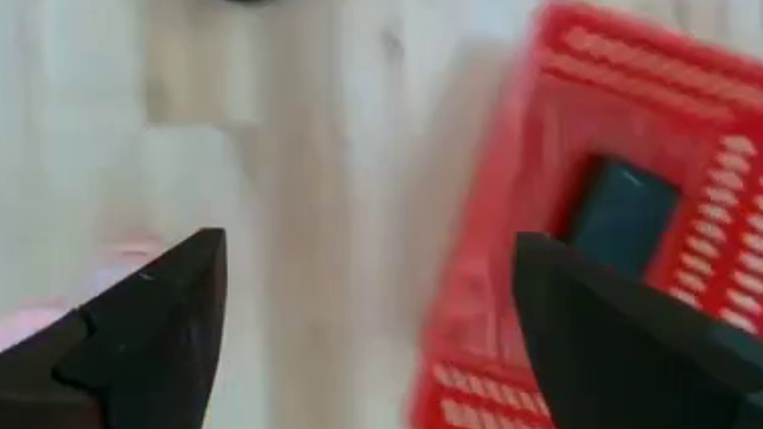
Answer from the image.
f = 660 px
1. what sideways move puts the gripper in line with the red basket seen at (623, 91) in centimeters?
right: 11.2 cm
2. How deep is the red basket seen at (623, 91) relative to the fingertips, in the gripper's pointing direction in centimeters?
15.0 cm
